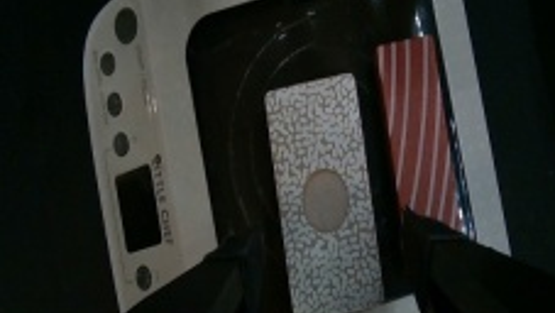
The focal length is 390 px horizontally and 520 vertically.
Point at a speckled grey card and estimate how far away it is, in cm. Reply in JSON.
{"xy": [326, 196], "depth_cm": 16.6}
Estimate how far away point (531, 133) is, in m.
0.205
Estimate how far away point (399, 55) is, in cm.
17.7
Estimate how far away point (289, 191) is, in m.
0.166
